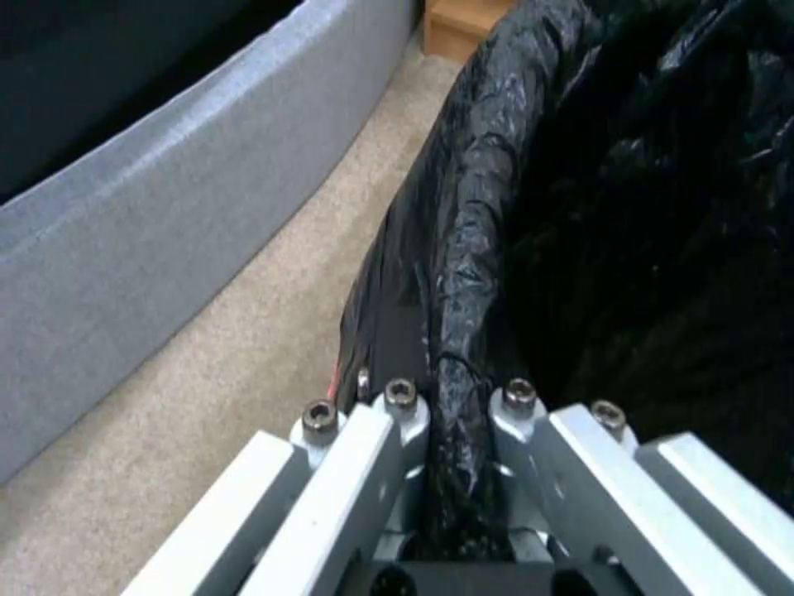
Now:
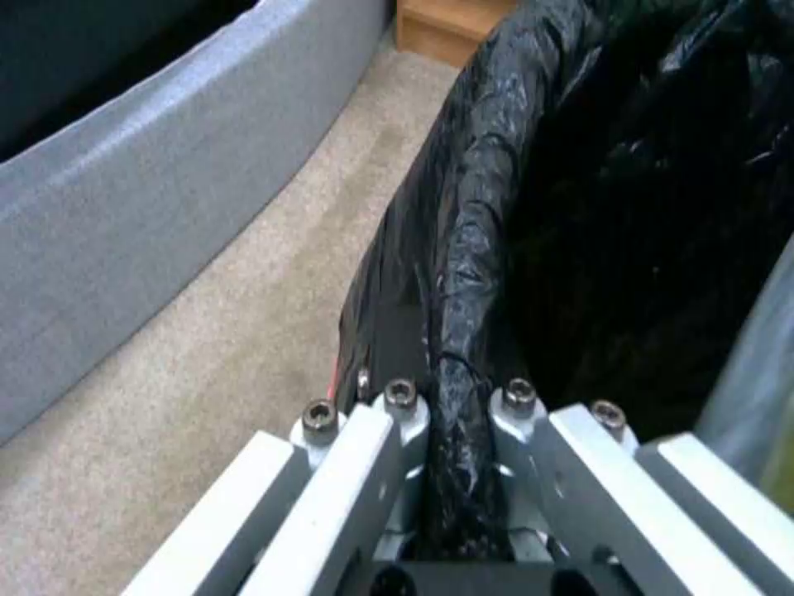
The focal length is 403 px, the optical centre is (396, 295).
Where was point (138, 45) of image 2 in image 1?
[179, 56]
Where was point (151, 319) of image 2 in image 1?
[187, 325]
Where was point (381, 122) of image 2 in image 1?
[409, 127]
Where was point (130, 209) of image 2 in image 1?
[170, 217]
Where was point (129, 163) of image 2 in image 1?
[170, 173]
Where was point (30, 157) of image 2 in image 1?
[79, 169]
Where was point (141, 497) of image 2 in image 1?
[179, 501]
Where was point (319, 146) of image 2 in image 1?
[348, 151]
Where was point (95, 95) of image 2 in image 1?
[139, 107]
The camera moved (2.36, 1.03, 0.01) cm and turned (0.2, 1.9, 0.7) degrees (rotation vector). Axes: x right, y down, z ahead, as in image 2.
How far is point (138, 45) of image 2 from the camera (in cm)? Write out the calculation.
In image 1: (179, 56)
Lens distortion: small, but non-square pixels can throw off triangulation
Depth by eye ≈ 41.7 cm
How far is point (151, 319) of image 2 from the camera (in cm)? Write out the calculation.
In image 1: (187, 325)
Lens distortion: small
Without the rotation = (187, 325) rotated by (-0.2, -1.9, -0.7) degrees = (170, 330)
Disparity in x = 170 − 151 = 19 px
Pixels from centre = 170 − 396 = -226 px
Depth = (focal length × move right − pixels from centre × move ahead) / disparity = (403 × 2.36 − (-226) × 0.01) / 19 = (951.08 − (-2.26)) / 19 = 953.34 / 19 = 50.2 cm
